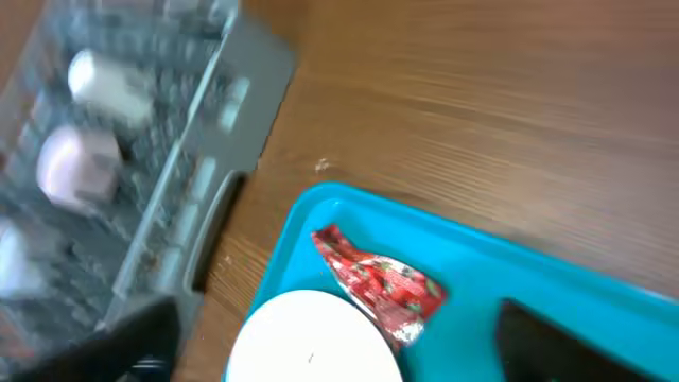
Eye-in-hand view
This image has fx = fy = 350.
Operator: Of two statements, 'the teal tray at pixel 616,314 is left of the centre' and 'the teal tray at pixel 616,314 is right of the centre', which is false, the second or the first?
Robot: the first
Operator: Which side of the frame should the arm head for if it wants to avoid the teal tray at pixel 616,314: left or right?
Robot: left
